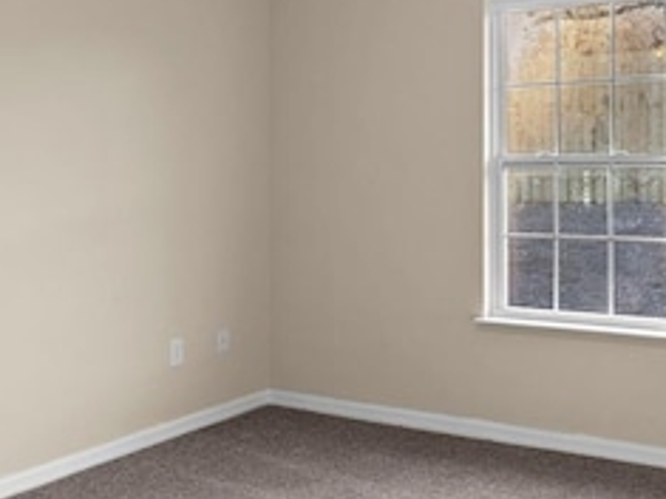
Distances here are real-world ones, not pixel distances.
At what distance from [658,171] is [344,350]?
71.9 inches

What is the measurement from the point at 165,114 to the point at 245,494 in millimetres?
1732

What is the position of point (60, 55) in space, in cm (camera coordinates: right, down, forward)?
(-108, -79, 391)

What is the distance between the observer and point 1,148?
3.74 metres

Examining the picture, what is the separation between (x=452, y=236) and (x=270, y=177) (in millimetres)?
1103

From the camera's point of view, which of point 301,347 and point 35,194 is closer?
point 35,194

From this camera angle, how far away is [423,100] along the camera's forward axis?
445 cm

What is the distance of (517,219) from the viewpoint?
434 cm

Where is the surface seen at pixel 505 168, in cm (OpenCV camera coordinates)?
(82, -38, 432)

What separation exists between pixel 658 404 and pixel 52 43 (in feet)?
9.50

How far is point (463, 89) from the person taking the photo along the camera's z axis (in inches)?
170

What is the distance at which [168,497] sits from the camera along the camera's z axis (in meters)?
3.75

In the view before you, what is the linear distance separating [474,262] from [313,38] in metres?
1.43

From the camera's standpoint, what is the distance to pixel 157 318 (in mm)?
4430

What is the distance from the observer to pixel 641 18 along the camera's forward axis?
3.89m

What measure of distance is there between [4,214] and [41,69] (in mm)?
588

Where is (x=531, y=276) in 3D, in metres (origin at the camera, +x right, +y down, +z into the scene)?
(0.93, 0.12, 4.32)

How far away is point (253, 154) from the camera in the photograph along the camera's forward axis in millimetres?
4887

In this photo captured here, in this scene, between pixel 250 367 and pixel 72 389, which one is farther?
pixel 250 367

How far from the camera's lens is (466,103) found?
4325mm
